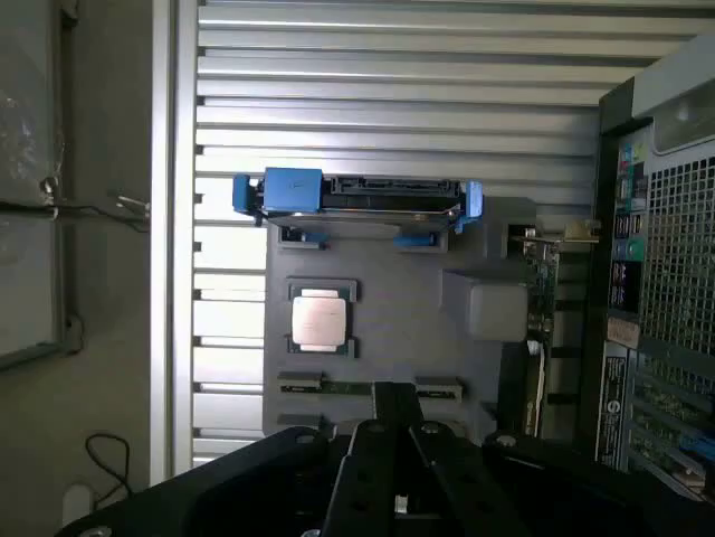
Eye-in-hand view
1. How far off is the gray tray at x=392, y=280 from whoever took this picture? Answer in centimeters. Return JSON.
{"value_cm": 36}
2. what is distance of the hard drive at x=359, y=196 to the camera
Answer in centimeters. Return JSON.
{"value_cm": 21}
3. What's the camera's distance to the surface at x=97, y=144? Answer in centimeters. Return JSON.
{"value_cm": 118}
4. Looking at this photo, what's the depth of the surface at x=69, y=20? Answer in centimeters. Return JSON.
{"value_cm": 117}
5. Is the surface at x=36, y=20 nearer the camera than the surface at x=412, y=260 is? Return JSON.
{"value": false}
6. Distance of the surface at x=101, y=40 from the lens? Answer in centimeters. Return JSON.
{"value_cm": 117}
